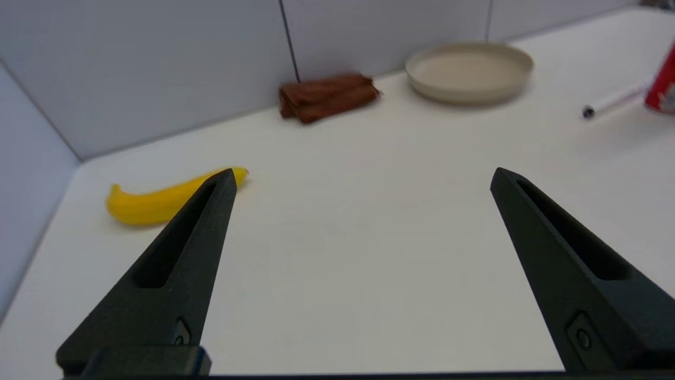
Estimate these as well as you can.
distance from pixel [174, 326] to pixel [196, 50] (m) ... 0.576
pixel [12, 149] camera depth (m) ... 0.446
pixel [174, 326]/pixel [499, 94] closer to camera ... pixel [174, 326]
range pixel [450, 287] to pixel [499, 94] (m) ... 0.355
